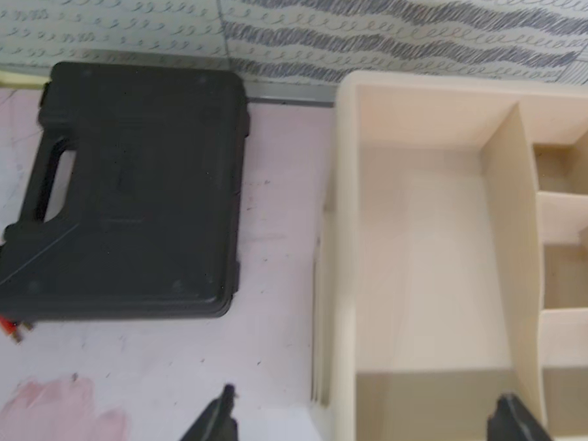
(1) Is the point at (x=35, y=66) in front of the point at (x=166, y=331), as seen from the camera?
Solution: No.
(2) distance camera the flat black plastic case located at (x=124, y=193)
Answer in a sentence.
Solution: It's roughly 16.6 inches from the lens.
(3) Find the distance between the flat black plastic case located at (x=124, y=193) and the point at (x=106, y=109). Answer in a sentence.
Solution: My estimate is 3.4 inches.
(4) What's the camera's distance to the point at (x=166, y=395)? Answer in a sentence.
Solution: I'd say 17.0 inches.
